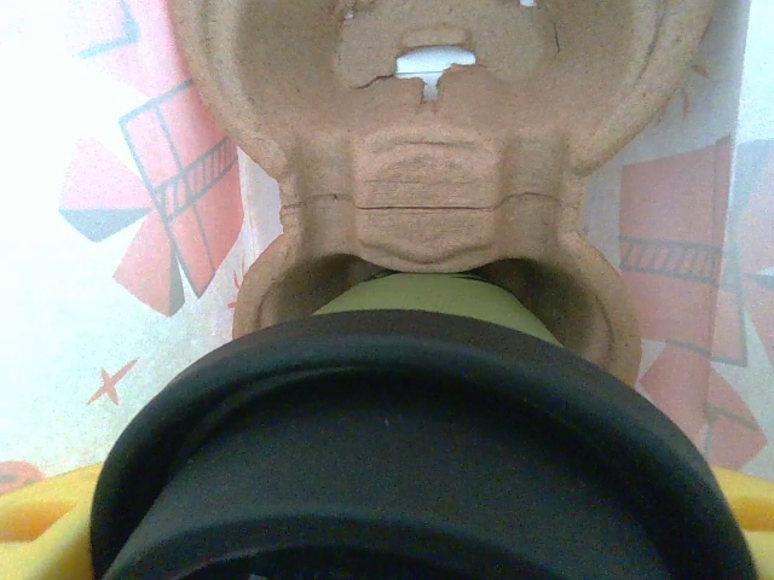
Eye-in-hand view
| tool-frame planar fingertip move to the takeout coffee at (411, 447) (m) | right 0.002 / up 0.035 |
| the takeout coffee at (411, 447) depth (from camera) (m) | 0.051 |
